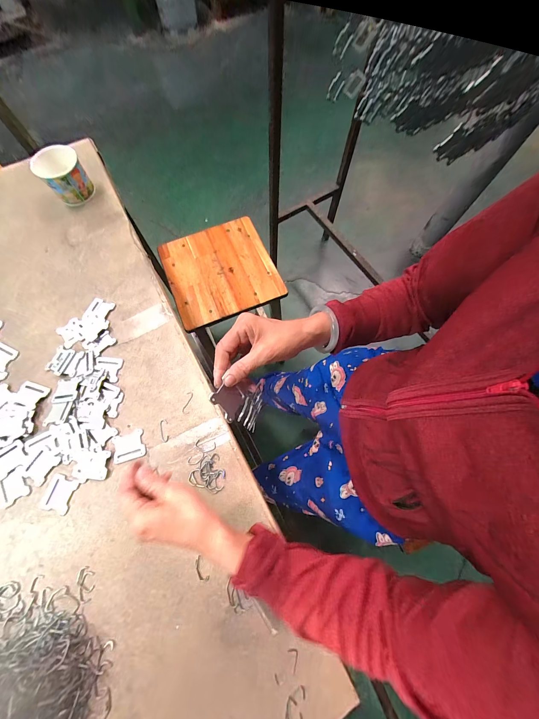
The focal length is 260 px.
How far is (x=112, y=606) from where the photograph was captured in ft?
1.211

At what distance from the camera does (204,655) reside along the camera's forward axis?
1.152 ft

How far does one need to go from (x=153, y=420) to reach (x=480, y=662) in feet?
1.463

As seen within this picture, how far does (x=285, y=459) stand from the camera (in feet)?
2.115

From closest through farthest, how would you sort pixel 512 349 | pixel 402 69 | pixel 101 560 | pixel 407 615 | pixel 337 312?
1. pixel 512 349
2. pixel 407 615
3. pixel 337 312
4. pixel 101 560
5. pixel 402 69

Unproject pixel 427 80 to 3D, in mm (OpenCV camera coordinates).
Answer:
(336, -591, 556)

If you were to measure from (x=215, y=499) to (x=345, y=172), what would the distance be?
5.426ft

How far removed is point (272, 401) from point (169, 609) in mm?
566

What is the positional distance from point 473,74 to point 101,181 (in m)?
0.888

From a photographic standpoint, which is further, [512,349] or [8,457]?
[8,457]

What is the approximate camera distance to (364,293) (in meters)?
0.374

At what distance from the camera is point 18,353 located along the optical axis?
492 millimetres

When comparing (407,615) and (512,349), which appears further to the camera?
(407,615)

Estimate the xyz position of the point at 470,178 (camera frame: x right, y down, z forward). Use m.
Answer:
(0.885, -0.798, 1.155)

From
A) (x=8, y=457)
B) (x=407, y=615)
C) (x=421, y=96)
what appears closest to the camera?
(x=407, y=615)

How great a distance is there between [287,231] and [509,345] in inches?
53.13

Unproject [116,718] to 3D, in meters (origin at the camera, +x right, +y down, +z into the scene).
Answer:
(-0.194, 0.453, 0.332)

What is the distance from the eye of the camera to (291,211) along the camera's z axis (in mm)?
1227

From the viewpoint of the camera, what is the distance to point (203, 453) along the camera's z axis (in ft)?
1.415

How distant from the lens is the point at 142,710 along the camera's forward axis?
0.334m

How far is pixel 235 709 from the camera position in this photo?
1.099 feet

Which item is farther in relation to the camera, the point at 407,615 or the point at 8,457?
the point at 8,457

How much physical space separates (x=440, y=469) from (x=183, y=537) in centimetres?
25.3
